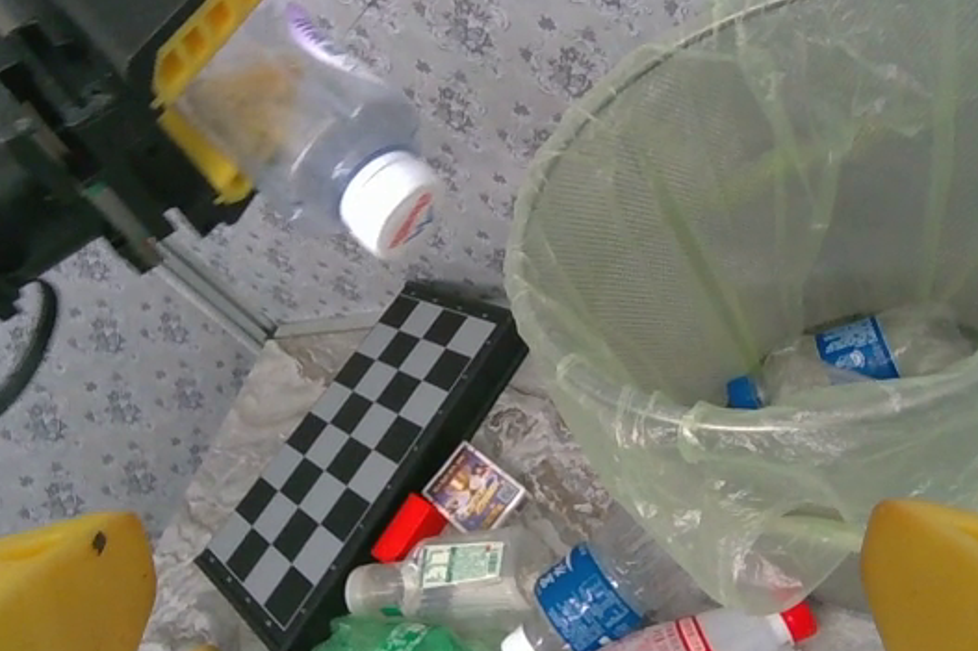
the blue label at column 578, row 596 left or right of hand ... right
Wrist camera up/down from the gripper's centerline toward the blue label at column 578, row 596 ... down
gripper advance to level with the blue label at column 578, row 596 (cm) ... 26.0
